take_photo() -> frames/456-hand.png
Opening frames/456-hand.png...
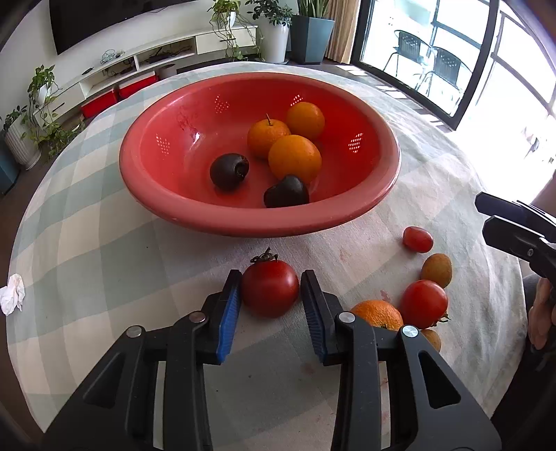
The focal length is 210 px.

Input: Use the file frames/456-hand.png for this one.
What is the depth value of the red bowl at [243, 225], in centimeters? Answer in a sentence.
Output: The scene depth at the red bowl at [243, 225] is 7.9 cm.
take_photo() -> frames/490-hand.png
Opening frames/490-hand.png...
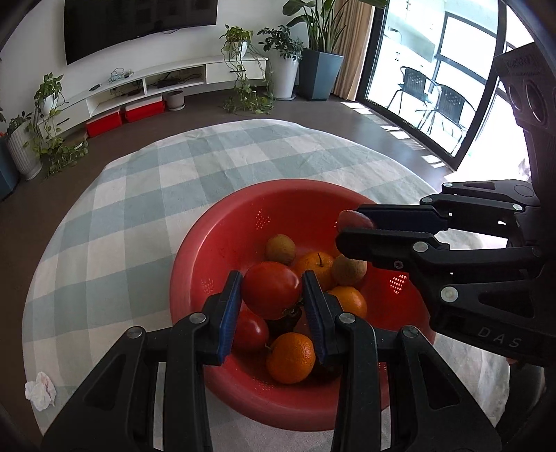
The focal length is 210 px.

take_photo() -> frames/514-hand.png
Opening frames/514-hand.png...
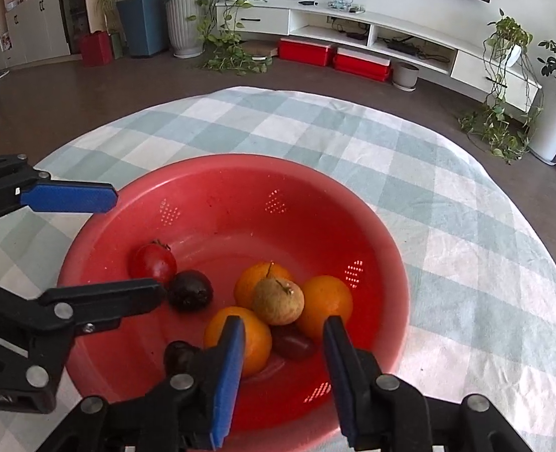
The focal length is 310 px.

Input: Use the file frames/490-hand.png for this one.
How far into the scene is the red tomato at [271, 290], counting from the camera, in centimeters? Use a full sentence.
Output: The camera's distance to the red tomato at [271, 290] comes out to 10.2 cm.
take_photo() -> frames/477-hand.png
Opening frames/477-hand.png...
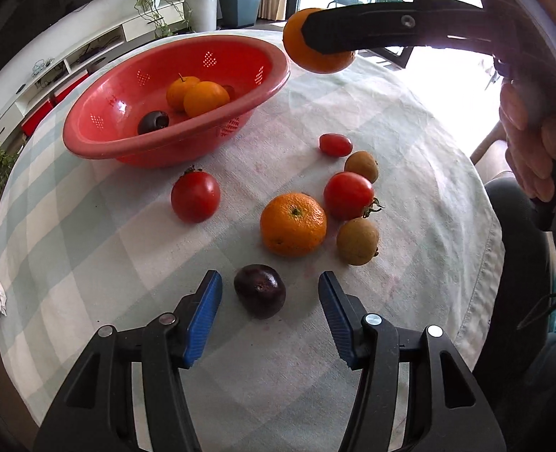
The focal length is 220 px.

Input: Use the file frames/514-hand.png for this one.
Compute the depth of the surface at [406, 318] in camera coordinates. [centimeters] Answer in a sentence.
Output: The surface at [406, 318] appears at a camera distance of 13.7 cm.
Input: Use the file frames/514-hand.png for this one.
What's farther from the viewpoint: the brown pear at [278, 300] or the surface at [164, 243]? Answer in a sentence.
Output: Depth comparison of the brown pear at [278, 300] and the surface at [164, 243]: the farther is the surface at [164, 243].
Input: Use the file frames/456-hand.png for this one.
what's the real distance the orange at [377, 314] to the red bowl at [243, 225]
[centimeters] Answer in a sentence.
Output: The distance from the orange at [377, 314] to the red bowl at [243, 225] is 8.0 cm.
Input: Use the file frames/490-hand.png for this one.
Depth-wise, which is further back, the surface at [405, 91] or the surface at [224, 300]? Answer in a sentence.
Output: Of the surface at [405, 91] and the surface at [224, 300], the one with the larger depth is the surface at [405, 91].
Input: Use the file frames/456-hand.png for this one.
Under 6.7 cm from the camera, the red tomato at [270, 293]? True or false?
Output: false
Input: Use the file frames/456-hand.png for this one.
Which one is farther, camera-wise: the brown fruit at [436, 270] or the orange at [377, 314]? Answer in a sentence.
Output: Of the pair the brown fruit at [436, 270] and the orange at [377, 314], the one farther out is the brown fruit.
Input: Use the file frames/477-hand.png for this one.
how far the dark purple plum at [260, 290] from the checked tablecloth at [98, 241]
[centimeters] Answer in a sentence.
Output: The vector from the dark purple plum at [260, 290] to the checked tablecloth at [98, 241] has a length of 12.6 cm.
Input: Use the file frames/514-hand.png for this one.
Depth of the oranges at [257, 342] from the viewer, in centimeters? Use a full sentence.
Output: The camera's distance to the oranges at [257, 342] comes out to 15.2 cm.
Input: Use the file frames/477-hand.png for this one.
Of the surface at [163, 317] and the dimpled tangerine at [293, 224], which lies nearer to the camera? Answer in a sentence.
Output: Of the surface at [163, 317] and the dimpled tangerine at [293, 224], nearest the camera position is the surface at [163, 317].
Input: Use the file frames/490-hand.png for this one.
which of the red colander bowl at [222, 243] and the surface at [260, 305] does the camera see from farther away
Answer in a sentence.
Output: Of the red colander bowl at [222, 243] and the surface at [260, 305], the more remote from the camera is the red colander bowl at [222, 243].
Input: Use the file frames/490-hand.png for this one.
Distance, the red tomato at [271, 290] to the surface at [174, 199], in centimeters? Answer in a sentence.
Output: Measured point to point, the red tomato at [271, 290] and the surface at [174, 199] are 19.5 cm apart.
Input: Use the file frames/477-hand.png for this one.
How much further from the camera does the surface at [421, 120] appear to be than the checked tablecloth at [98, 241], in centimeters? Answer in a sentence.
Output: The front-to-back separation from the checked tablecloth at [98, 241] back to the surface at [421, 120] is 9.7 cm.
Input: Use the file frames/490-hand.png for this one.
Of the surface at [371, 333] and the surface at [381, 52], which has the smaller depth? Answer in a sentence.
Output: Depth-wise, of the surface at [371, 333] and the surface at [381, 52], the nearer is the surface at [371, 333].
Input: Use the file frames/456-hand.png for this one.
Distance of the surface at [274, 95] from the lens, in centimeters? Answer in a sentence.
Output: From the lens, the surface at [274, 95] is about 19.3 cm away.
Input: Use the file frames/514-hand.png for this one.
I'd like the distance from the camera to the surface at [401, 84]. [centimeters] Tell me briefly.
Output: The surface at [401, 84] is at a depth of 166.0 cm.
